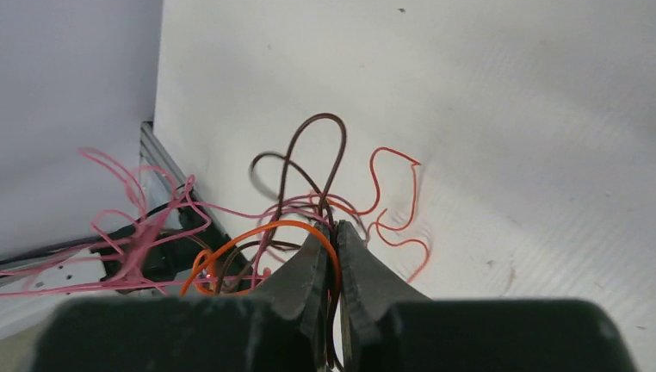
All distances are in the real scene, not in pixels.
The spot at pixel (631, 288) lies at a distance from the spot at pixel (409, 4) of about 23.1 cm.
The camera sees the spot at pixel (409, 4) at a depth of 27.2 cm.
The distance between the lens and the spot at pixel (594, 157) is 20.3 cm.
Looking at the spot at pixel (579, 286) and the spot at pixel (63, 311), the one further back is the spot at pixel (579, 286).
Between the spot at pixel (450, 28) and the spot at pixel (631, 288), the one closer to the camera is the spot at pixel (631, 288).
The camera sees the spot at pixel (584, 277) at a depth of 21.6 cm.
